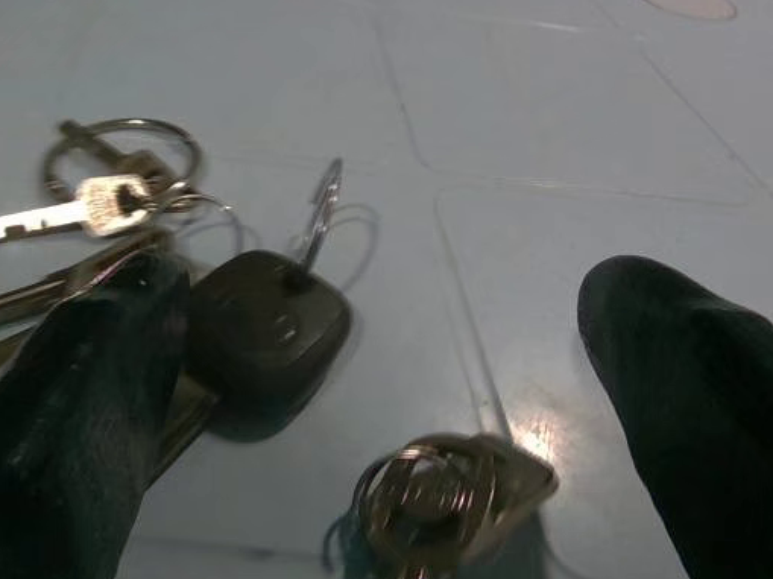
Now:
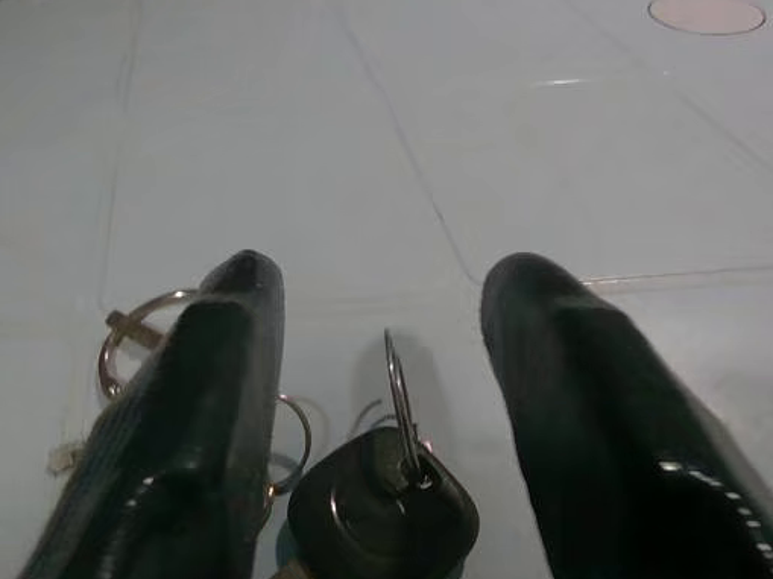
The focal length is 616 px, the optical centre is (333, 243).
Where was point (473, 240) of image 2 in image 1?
[429, 132]
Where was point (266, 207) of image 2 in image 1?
[236, 69]
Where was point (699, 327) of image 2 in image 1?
[619, 235]
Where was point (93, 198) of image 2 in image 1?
[62, 29]
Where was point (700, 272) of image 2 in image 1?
[631, 195]
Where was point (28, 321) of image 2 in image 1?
out of view
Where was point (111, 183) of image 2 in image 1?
[83, 20]
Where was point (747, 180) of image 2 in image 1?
[689, 133]
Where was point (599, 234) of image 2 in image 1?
[547, 149]
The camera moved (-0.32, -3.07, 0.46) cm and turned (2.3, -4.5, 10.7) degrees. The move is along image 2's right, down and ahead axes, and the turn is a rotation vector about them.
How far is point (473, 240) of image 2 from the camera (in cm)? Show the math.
Same point in image 1: (429, 132)
Lens distortion: small
With the camera's turn undone = (429, 132) rotated by (-2.3, 4.5, -10.7) degrees = (458, 135)
Disparity in y = 135 - 240 = -105 px
Pixels from centre = 135 - 243 = -108 px
Depth = (focal length * move down - pixels from centre * move ahead) / disparity = (616 * (-3.07) - (-108) * 0.46) / (-105) = (-1891.12 - (-49.68)) / (-105) = -1841.44 / (-105) = 17.5 cm
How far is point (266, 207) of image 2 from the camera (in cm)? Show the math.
Same point in image 1: (236, 69)
Lens distortion: small
With the camera's turn undone = (236, 69) rotated by (-2.3, 4.5, -10.7) degrees = (258, 113)
Disparity in y = 113 - 207 = -94 px
Pixels from centre = 113 - 243 = -130 px
Depth = (focal length * move down - pixels from centre * move ahead) / disparity = (616 * (-3.07) - (-130) * 0.46) / (-94) = (-1891.12 - (-59.8)) / (-94) = -1831.32 / (-94) = 19.5 cm
